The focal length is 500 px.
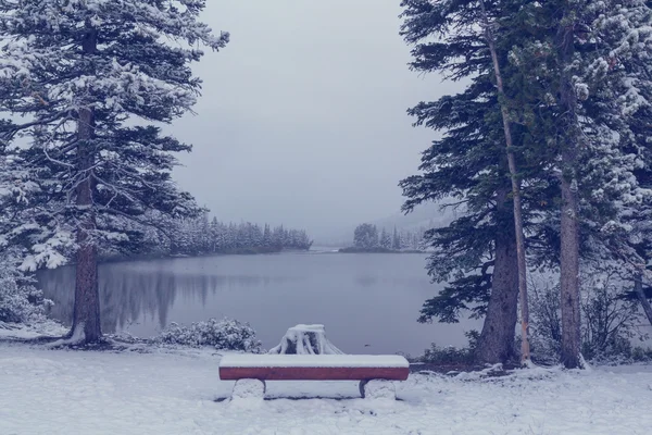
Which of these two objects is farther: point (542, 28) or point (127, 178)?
point (127, 178)

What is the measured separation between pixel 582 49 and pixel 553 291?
31.9 feet

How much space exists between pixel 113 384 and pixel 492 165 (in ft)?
32.7

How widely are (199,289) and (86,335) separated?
1142 inches

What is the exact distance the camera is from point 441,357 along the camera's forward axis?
645 inches

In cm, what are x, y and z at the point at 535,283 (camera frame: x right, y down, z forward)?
(851, 268, 2055)

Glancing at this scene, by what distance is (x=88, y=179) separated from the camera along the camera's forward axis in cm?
1371

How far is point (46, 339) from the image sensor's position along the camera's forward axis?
14930 millimetres

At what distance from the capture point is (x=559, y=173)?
39.6ft

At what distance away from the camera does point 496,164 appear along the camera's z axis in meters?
13.3

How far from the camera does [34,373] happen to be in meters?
9.80

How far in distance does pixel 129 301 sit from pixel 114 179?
2361cm

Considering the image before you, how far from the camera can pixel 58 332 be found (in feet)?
66.5

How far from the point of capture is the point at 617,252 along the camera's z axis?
12.1m

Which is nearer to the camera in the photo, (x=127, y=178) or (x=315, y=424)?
(x=315, y=424)

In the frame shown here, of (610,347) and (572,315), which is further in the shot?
(610,347)

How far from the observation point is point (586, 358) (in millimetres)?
15898

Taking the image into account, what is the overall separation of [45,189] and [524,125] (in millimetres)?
12529

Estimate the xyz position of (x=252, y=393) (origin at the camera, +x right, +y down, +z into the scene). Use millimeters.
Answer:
(-1210, 2894, 8328)

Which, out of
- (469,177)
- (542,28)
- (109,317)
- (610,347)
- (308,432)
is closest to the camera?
(308,432)

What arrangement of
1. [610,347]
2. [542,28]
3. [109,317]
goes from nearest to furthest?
1. [542,28]
2. [610,347]
3. [109,317]

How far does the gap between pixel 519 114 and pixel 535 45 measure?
1.70 metres

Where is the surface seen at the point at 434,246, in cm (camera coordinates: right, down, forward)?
(321, 86, 1500)
